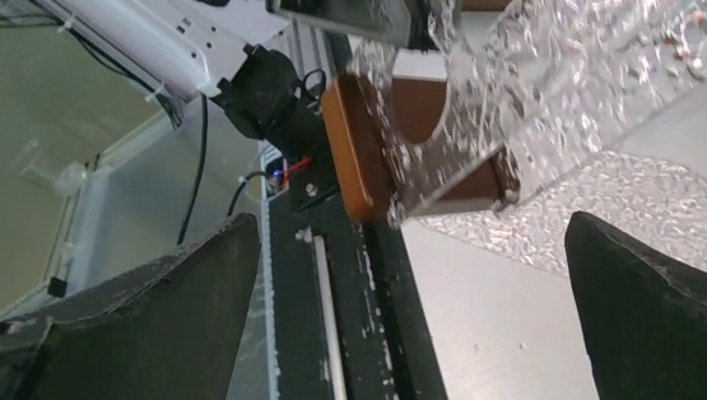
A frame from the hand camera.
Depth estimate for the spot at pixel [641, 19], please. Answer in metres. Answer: 0.115m
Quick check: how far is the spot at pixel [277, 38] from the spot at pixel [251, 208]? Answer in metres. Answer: 0.341m
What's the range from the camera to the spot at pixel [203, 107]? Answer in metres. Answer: 0.927m
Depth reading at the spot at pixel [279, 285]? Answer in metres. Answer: 0.600m
